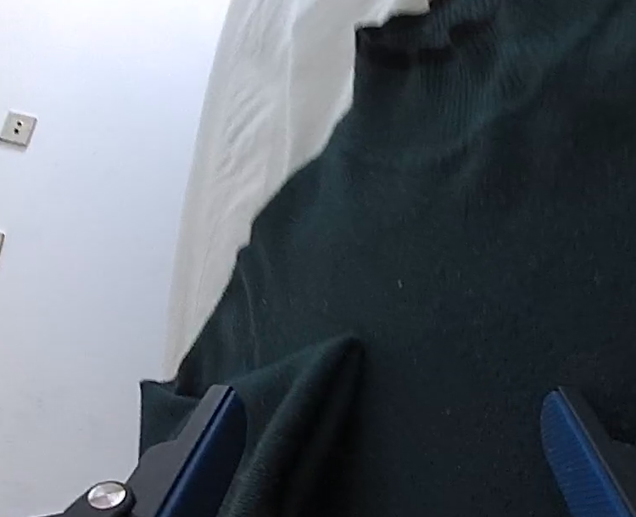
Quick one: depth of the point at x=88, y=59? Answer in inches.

Somewhere near 54.6 in.

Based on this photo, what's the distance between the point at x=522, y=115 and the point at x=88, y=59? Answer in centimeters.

roughly 157.1 cm

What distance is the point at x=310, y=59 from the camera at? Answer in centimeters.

Somewhere near 33.1 cm.

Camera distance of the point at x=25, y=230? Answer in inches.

Around 45.7 in.

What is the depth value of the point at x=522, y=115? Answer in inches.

About 5.3 in from the camera.

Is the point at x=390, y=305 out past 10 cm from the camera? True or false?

True

